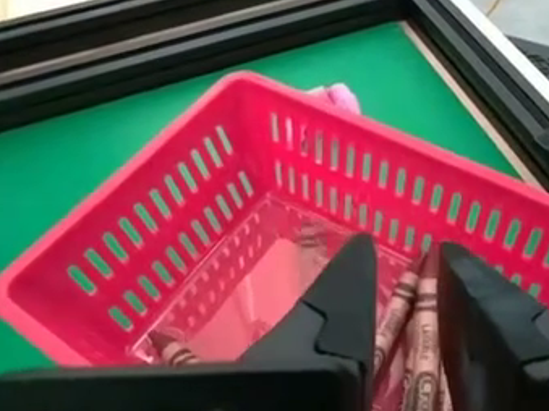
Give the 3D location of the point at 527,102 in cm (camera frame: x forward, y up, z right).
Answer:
(22.9, 4.8, 11.8)

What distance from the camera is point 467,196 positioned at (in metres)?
0.165

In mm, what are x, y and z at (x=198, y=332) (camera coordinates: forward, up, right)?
(202, -46, -27)

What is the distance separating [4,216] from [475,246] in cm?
20.8

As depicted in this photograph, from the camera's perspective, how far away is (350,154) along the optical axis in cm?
19.2

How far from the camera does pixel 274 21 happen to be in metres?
0.291

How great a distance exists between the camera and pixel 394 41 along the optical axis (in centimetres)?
29.1

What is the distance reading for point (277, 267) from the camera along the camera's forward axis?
21.5 centimetres

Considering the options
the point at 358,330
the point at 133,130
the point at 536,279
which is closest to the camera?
the point at 358,330

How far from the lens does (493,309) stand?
70 millimetres

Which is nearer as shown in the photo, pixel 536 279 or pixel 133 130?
pixel 536 279

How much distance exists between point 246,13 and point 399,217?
0.167 meters

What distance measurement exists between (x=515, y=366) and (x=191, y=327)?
0.520ft

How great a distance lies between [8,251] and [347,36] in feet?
0.661

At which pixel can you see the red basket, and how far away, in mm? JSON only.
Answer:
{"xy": [323, 228], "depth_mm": 220}

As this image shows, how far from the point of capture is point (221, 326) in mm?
202

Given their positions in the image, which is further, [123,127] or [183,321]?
[123,127]

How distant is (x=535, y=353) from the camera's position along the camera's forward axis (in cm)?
5.8
